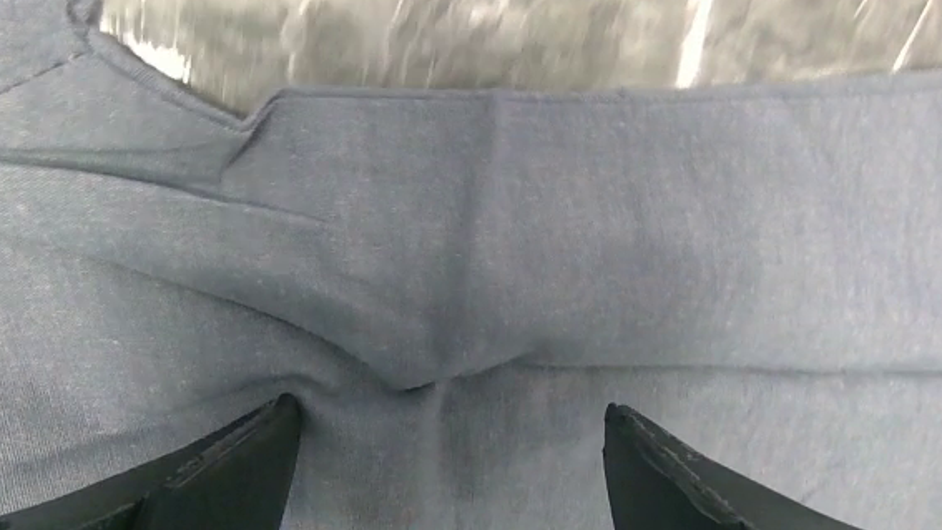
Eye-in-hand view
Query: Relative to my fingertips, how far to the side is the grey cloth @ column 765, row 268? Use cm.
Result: Right by 8.5cm
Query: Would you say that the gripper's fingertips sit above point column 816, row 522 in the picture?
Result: Yes
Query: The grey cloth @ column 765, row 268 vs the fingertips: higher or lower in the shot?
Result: Higher
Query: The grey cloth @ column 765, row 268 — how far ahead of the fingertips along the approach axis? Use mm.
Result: Around 47mm
